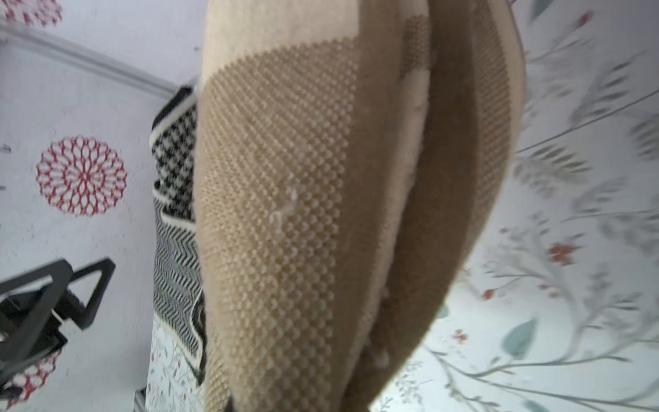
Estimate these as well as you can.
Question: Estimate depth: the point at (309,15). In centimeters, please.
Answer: 7.9 centimeters.

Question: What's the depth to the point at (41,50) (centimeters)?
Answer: 53.9 centimeters.

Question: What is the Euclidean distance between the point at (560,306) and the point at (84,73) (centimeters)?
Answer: 87.7 centimeters.

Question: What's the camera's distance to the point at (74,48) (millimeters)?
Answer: 571 millimeters.

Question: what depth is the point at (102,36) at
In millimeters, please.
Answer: 544 millimeters.

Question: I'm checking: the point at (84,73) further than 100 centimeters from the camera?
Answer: No.

